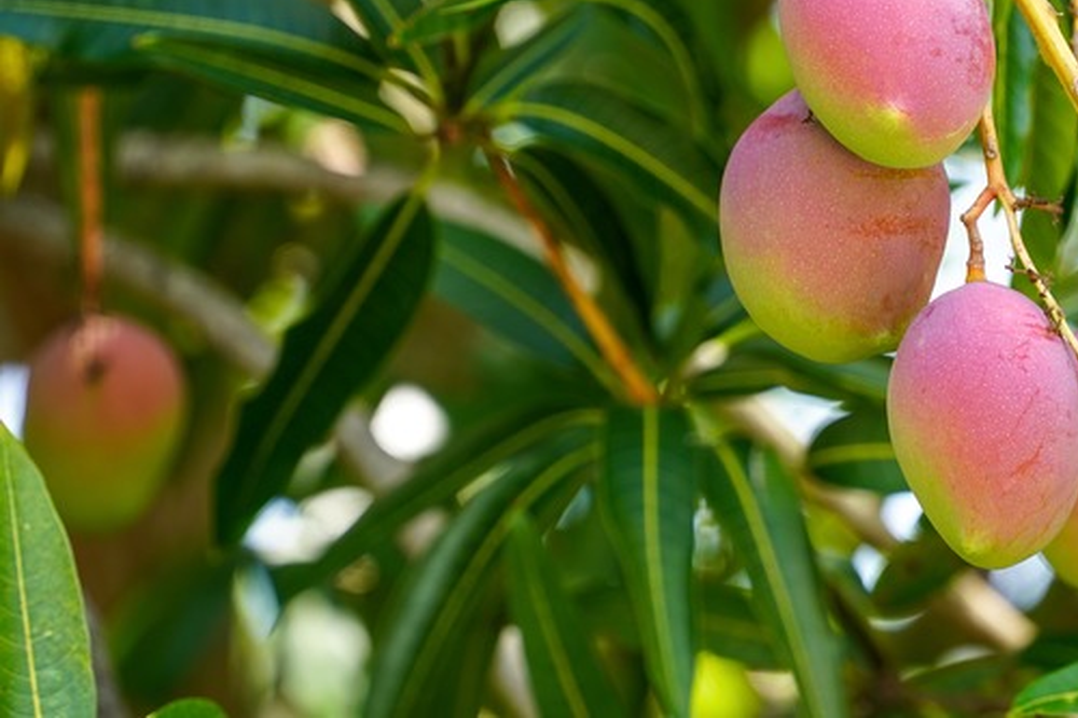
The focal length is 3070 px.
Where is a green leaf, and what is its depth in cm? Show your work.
Pixel: (328, 361)
Edges: (216, 533), (423, 197)
Size in the image = √((423 − 216)² + (533 − 197)²) = 395 px
Physical size ≈ 18.0 cm
Distance = focal length × physical size ÷ size in the image = 3070 × 18.0 ÷ 395 = 139.9 cm
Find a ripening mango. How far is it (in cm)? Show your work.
Pixel: (988, 423)
Edges: (969, 283), (1007, 565)
Size in the image = √((1007 − 969)² + (565 − 283)²) = 285 px
Physical size ≈ 9.7 cm
Distance = focal length × physical size ÷ size in the image = 3070 × 9.7 ÷ 285 = 104.5 cm
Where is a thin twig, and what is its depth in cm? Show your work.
Pixel: (576, 292)
Edges: (488, 149), (647, 404)
Size in the image = √((647 − 488)² + (404 − 149)²) = 301 px
Physical size ≈ 13.8 cm
Distance = focal length × physical size ÷ size in the image = 3070 × 13.8 ÷ 301 = 140.8 cm
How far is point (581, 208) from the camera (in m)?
1.432
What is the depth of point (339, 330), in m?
1.403
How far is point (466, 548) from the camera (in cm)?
144.3
